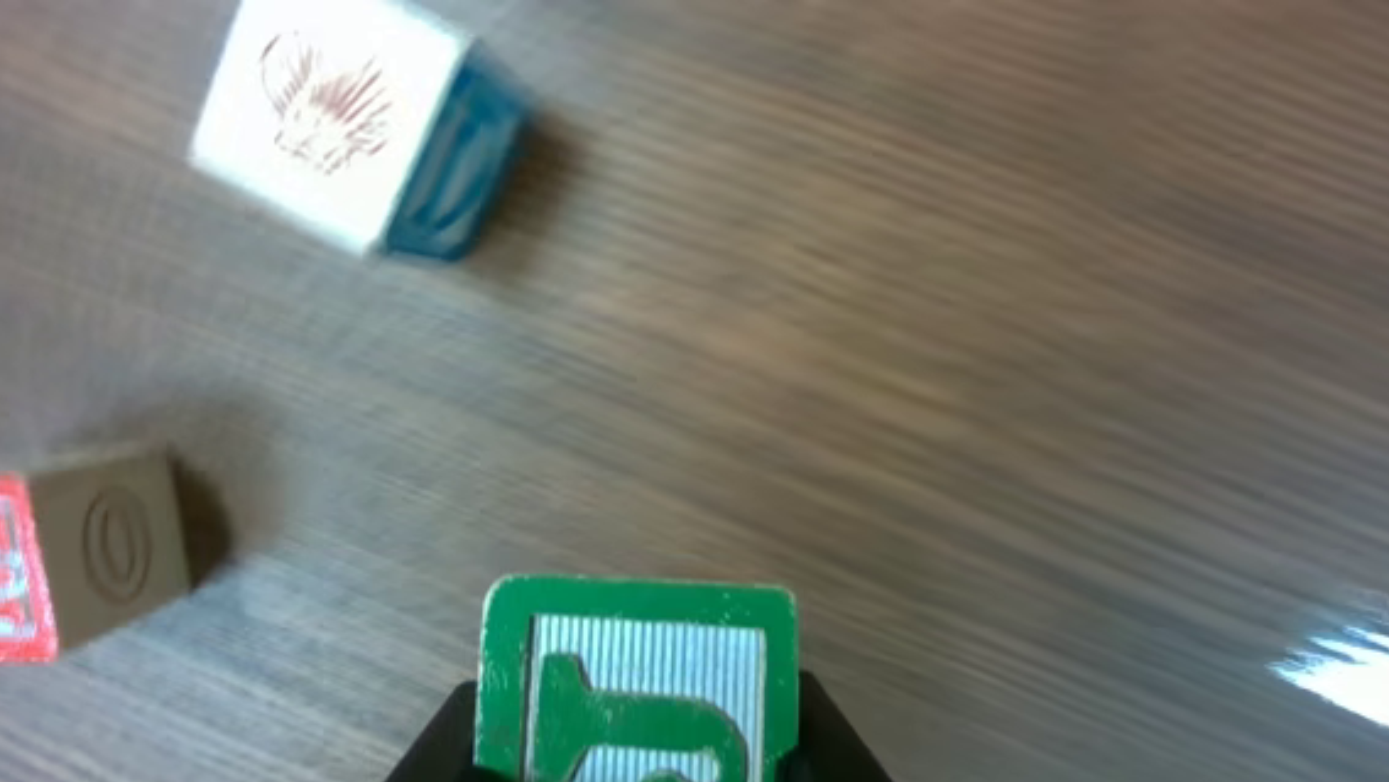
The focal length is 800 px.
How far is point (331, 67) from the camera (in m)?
0.103
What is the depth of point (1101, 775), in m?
0.131
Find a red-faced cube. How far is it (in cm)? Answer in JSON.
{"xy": [35, 555], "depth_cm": 12.2}
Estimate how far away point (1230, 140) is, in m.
0.114
